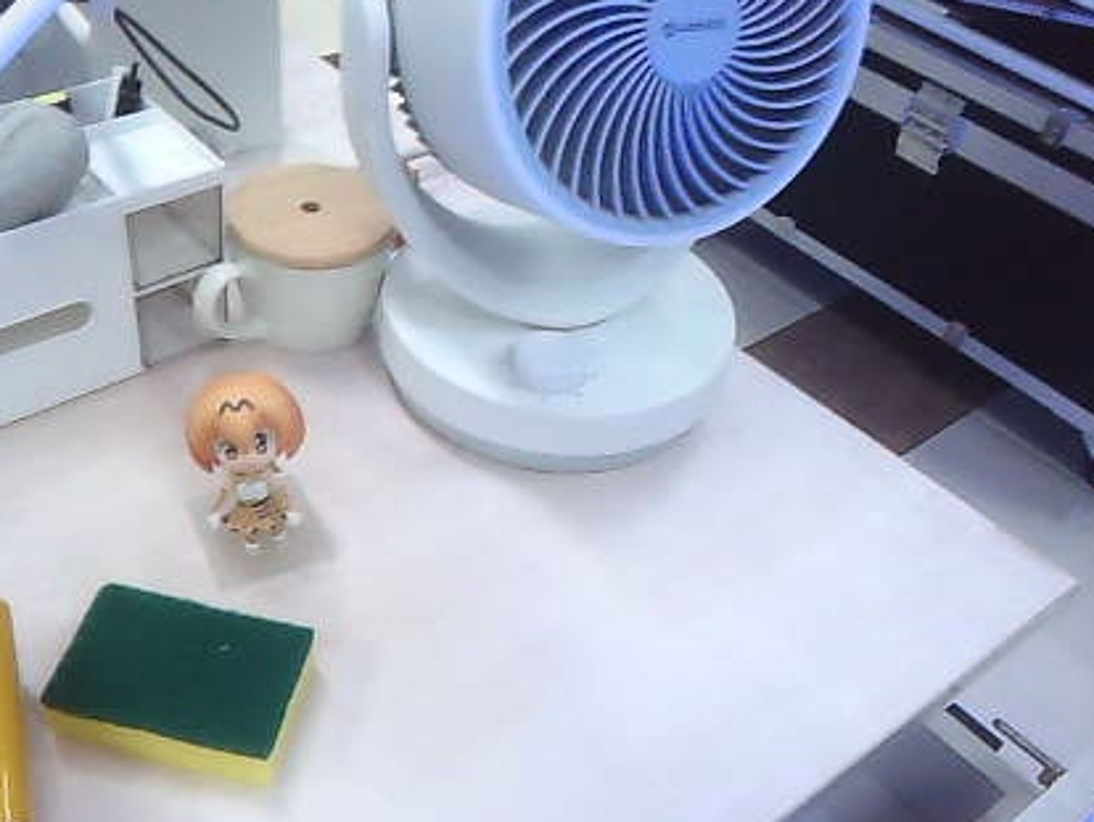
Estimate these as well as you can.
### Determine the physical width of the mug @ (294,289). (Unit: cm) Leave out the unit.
8.8

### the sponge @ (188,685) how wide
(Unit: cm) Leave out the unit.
7.2

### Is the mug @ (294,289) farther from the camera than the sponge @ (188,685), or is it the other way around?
mug

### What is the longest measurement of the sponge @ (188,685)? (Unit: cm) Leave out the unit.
10.6

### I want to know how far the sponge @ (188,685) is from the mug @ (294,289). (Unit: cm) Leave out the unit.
26.1

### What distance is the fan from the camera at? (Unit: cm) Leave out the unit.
51.4

